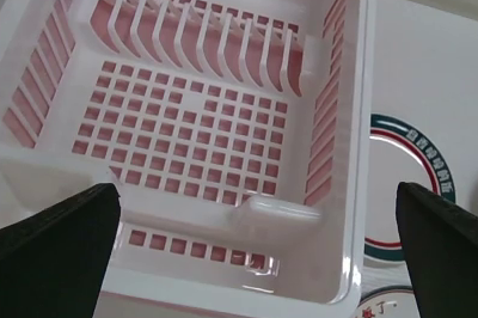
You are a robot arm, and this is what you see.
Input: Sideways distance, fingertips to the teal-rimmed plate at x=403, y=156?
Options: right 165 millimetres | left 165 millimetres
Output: right 165 millimetres
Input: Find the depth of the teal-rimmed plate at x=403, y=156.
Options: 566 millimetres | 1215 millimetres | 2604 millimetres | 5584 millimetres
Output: 566 millimetres
